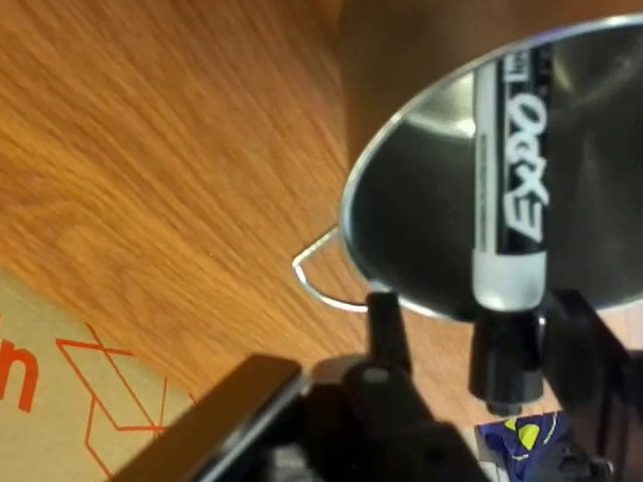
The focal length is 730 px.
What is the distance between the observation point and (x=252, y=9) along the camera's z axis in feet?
0.62

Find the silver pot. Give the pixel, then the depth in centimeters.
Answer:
(418,6), 14.2 centimeters

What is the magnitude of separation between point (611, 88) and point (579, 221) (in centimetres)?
3.9

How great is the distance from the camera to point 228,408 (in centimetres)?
11.4

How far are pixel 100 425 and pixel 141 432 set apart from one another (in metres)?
0.03

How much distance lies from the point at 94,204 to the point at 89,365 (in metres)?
0.11

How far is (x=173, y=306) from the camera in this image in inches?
12.34

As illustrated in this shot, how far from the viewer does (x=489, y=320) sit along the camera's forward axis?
163 millimetres

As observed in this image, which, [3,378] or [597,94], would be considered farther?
[3,378]

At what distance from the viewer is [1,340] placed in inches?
11.41

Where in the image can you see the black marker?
(508, 166)

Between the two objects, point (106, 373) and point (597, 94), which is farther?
point (106, 373)

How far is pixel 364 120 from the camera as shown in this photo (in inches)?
5.54

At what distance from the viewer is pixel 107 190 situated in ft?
0.82

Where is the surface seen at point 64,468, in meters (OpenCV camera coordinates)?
(-0.105, 0.094, 0.302)

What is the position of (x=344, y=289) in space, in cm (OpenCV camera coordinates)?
(1.0, 2.0, 30.1)

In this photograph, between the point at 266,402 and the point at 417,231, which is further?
the point at 417,231

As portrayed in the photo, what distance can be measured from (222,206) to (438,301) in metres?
0.11

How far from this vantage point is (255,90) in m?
0.21
